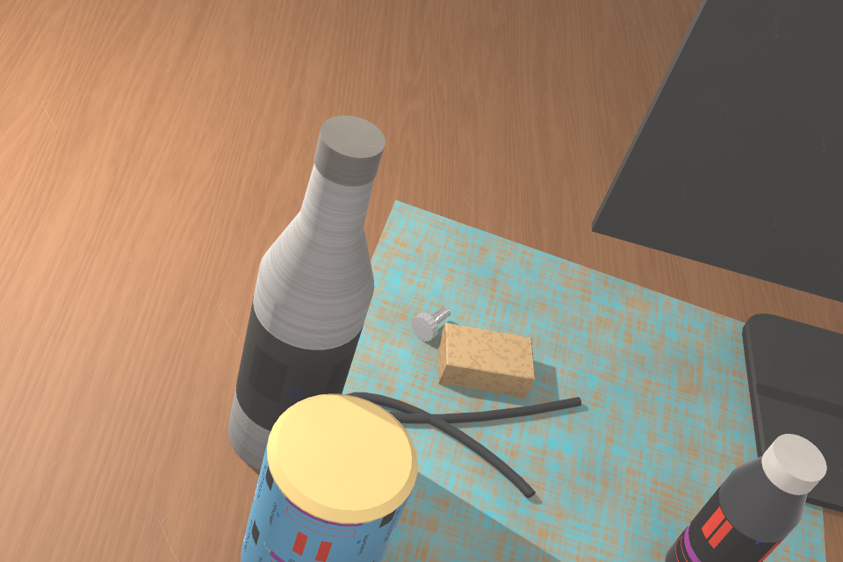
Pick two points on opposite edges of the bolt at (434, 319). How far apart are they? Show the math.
Real size ~ 2.9 cm
Opposite edges: (415, 334), (448, 309)
Size in pixels = sqrt((448 - 415)**2 + (334 - 309)**2) = 41 px
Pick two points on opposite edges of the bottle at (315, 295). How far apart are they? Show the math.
Real size ~ 5.7 cm
Opposite edges: (257, 283), (368, 306)
Size in pixels = sqrt((368 - 257)**2 + (306 - 283)**2) = 113 px
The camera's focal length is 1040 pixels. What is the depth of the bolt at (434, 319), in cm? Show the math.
Distance from the camera = focal length * real size / size in pixels = 1040 * 2.9 / 41 = 73.6 cm
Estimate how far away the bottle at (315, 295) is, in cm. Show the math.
Distance from the camera = focal length * real size / size in pixels = 1040 * 5.7 / 113 = 52.5 cm
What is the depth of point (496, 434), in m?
0.670
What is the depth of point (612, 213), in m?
0.649
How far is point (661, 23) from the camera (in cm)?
111.6
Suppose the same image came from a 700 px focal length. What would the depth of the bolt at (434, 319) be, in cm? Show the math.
Distance from the camera = focal length * real size / size in pixels = 700 * 2.9 / 41 = 49.5 cm
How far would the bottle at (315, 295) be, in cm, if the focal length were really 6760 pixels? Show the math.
Distance from the camera = focal length * real size / size in pixels = 6760 * 5.7 / 113 = 341.0 cm
